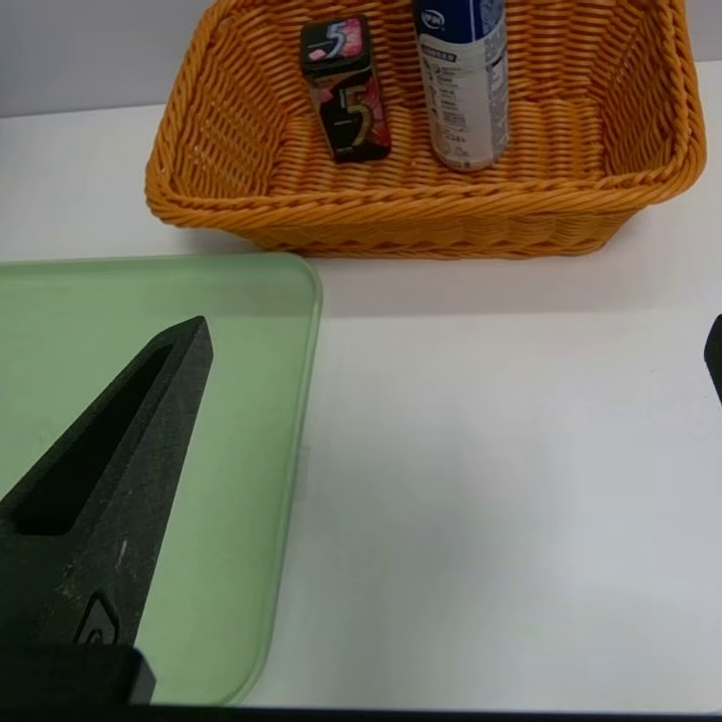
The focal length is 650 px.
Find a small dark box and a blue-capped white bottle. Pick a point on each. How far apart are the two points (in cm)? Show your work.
Small dark box: pixel (339, 71), depth ~ 37.8 cm
Blue-capped white bottle: pixel (472, 58), depth ~ 34.4 cm
Gap in the image plane ~ 7.4 cm
Depth gap = 37.8 - 34.4 = 3.4 cm
Straight-line distance = sqrt(gap in the image plane**2 + depth gap**2) = sqrt(7.4**2 + 3.4**2) = 8.1 cm
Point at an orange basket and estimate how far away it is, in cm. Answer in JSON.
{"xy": [607, 153], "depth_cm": 40.8}
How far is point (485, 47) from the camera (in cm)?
34.0
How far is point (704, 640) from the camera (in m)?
0.288
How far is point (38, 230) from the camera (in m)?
0.481
